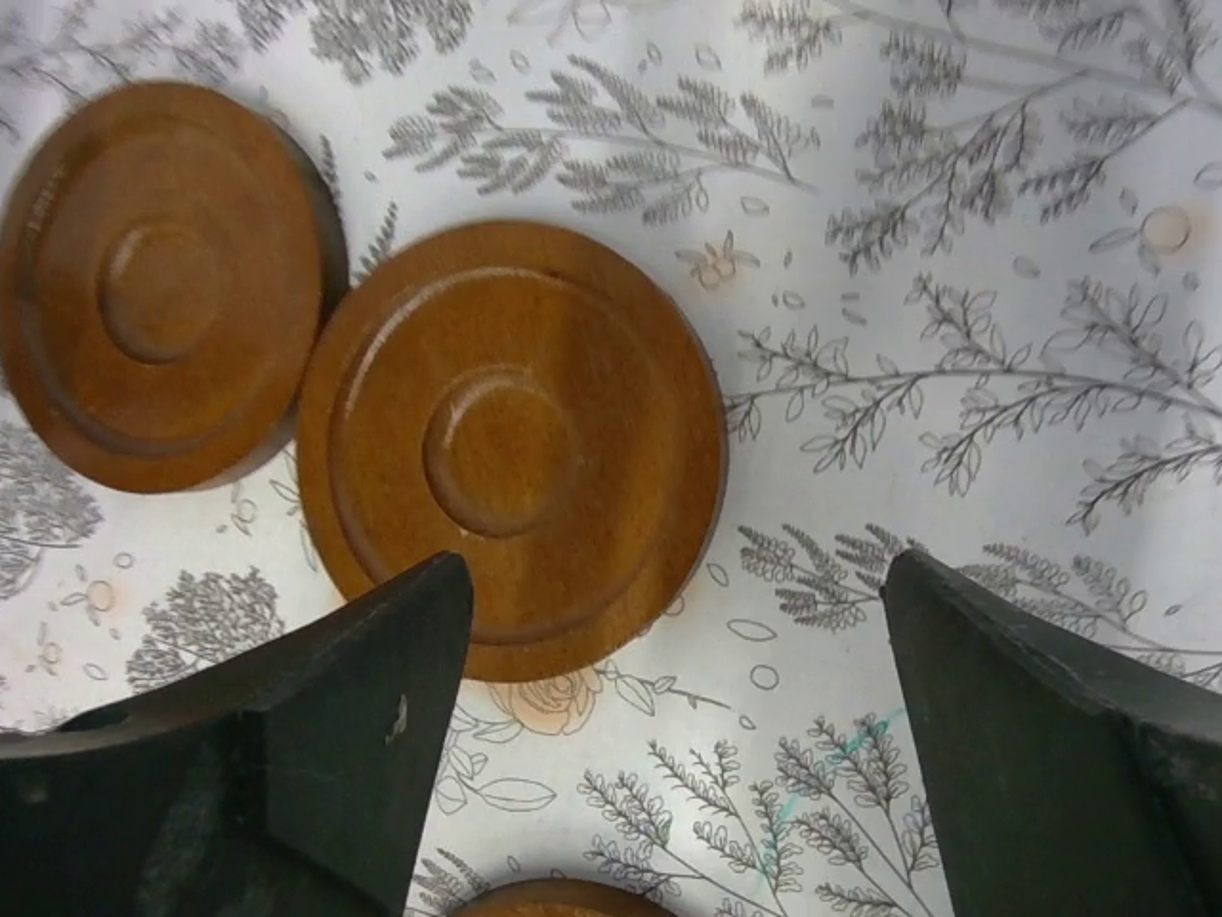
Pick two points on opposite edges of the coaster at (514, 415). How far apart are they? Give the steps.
Physical size ≈ 10.8 cm
Edge pixels: (330, 325), (693, 565)
Size in pixels = sqrt((693 - 330)^2 + (565 - 325)^2) = 435 px
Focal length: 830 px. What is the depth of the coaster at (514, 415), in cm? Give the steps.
Distance from the camera = focal length * physical size / size in pixels = 830 * 10.8 / 435 = 20.6 cm
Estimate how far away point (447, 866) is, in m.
0.212
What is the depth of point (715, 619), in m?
0.194
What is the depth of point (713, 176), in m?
0.192
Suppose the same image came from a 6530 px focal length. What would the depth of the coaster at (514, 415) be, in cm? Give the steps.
Distance from the camera = focal length * physical size / size in pixels = 6530 * 10.8 / 435 = 162.1 cm
